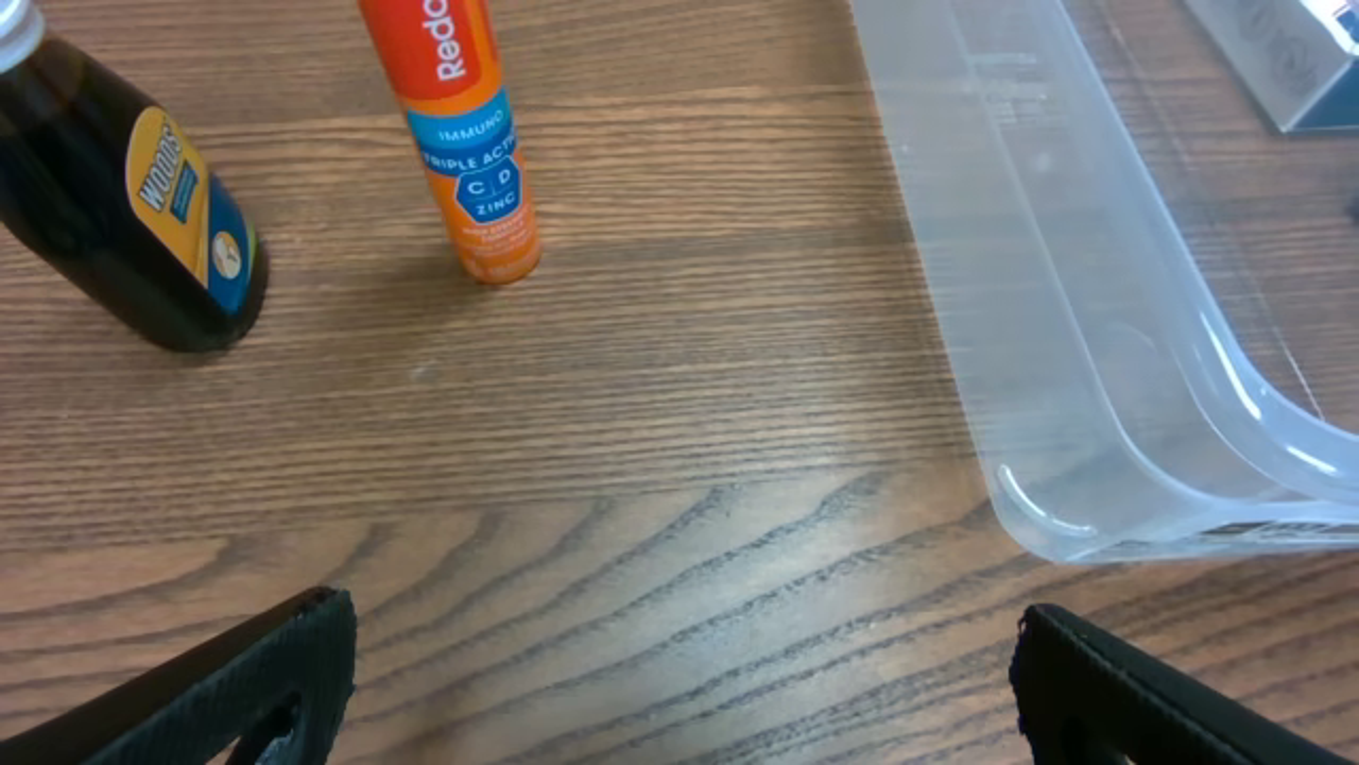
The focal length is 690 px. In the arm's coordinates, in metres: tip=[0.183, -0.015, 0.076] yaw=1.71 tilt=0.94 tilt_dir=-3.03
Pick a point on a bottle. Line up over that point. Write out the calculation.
Bottle: at (119, 209)
Going straight down, the gripper lands at: (664, 682)
Offset right in the picture ≈ -0.134 m
Offset up in the picture ≈ 0.098 m
Picture right, in the arm's axes = (cos(yaw), sin(yaw)) = (cos(1.71), sin(1.71)) = (-0.139, 0.990)
Picture up, in the arm's axes = (-sin(yaw), cos(yaw)) = (-0.990, -0.139)
Move = offset right × picture right + offset up × picture up = -0.134 × (-0.139, 0.990) + 0.098 × (-0.990, -0.139) = (-0.078, -0.146) m
Goal = tip + move = (0.183, -0.015) + (-0.078, -0.146) = (0.105, -0.161) m
Length of the move = √((-0.078)² + (-0.146)²) = 0.166 m
Lined up before the move (within 0.02 m)? 0.166 ≥ 0.02, so no
